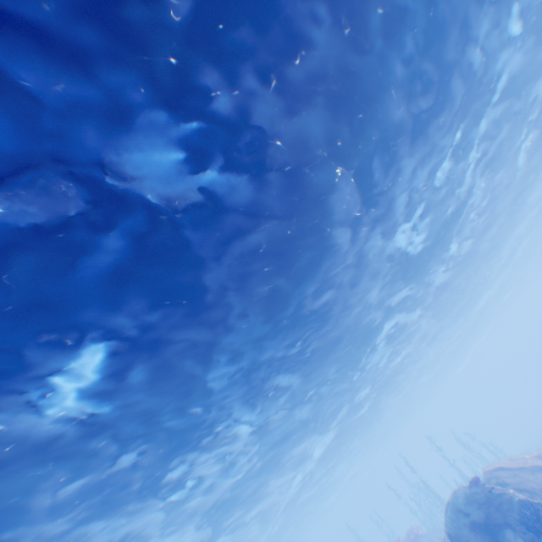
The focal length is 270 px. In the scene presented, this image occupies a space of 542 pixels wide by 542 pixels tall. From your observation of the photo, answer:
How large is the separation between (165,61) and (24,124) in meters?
2.77

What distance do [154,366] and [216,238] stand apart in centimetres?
486

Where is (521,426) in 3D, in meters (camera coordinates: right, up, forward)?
(44.07, -27.36, 47.72)

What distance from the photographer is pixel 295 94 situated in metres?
7.16

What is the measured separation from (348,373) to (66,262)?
19.6m

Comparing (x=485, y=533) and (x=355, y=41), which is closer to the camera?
(x=355, y=41)

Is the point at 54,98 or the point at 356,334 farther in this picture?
the point at 356,334

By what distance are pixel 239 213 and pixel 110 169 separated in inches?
134

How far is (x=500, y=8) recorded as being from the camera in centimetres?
1006

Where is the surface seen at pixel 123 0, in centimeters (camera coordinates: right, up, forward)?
(-251, 459, 459)

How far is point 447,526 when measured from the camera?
11008 millimetres

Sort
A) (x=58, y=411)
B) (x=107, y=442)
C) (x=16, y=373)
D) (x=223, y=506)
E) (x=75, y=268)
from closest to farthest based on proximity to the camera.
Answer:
(x=75, y=268), (x=16, y=373), (x=58, y=411), (x=107, y=442), (x=223, y=506)

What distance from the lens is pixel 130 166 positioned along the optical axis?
5.85 meters

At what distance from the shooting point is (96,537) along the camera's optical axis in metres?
12.1

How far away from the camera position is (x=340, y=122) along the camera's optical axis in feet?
27.8

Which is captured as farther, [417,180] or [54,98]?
[417,180]

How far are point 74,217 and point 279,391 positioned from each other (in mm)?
13333

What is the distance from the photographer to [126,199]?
6121 mm

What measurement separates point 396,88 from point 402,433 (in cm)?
7373

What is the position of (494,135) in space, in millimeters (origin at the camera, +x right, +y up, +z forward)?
(12334, 7438, 14922)

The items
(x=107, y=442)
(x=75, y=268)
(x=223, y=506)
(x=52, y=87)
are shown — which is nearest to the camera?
(x=52, y=87)

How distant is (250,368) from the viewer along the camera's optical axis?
1248 centimetres

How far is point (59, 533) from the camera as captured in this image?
34.6 ft
